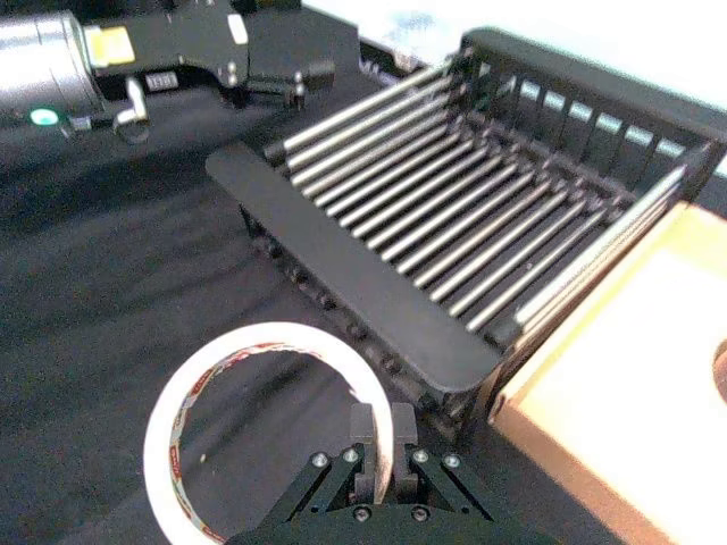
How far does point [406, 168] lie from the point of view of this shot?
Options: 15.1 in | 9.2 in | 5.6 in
15.1 in
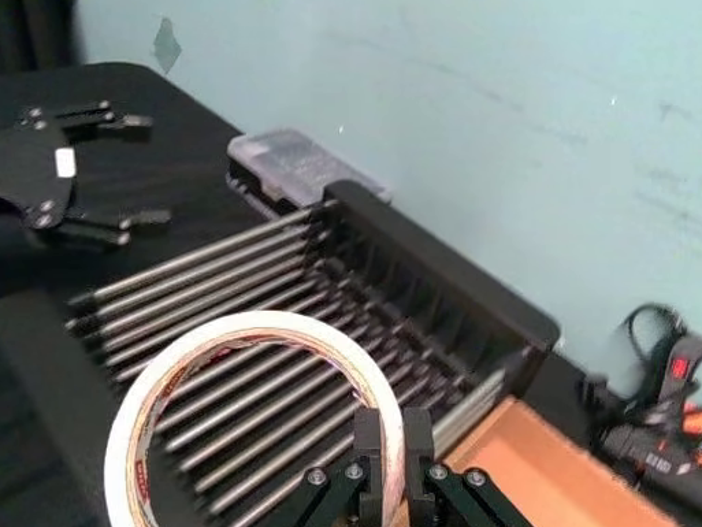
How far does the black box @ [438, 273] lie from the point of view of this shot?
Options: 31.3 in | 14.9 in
14.9 in
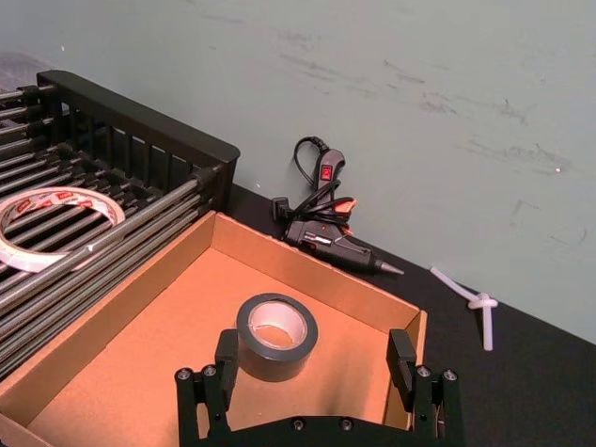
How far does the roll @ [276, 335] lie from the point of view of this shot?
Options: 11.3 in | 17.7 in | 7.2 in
11.3 in
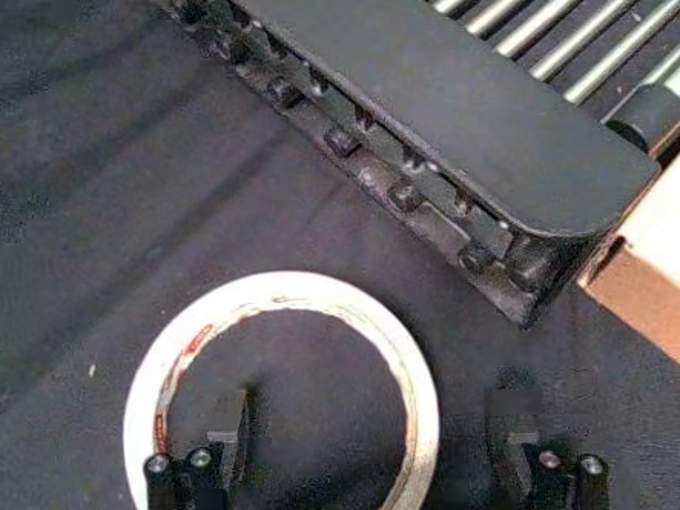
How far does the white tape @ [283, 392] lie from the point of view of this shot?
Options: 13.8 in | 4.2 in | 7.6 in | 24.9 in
7.6 in
